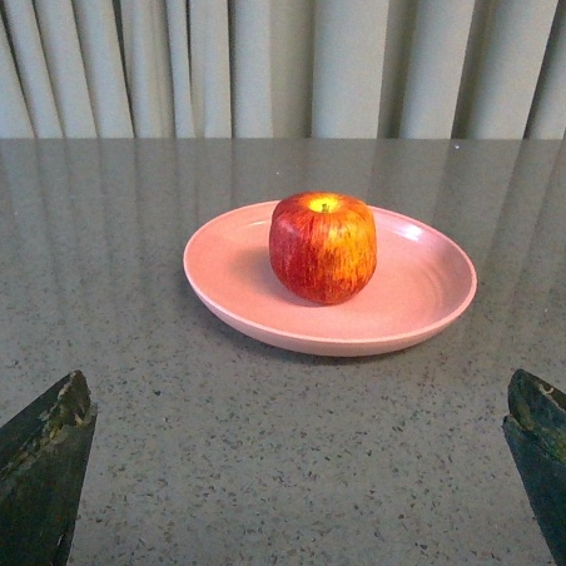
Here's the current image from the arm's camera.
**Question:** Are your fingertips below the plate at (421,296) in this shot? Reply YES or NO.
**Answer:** YES

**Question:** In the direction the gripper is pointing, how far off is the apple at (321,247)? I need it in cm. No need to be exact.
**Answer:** 19 cm

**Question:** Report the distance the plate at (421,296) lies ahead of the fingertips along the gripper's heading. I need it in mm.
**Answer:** 210 mm

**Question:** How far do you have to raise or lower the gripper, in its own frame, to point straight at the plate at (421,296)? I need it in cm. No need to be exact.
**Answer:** down: 12 cm

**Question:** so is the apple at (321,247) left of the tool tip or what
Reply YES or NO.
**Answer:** NO

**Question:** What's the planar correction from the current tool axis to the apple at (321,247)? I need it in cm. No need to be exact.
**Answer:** right: 4 cm, down: 7 cm

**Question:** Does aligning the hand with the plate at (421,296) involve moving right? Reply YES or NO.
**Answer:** YES

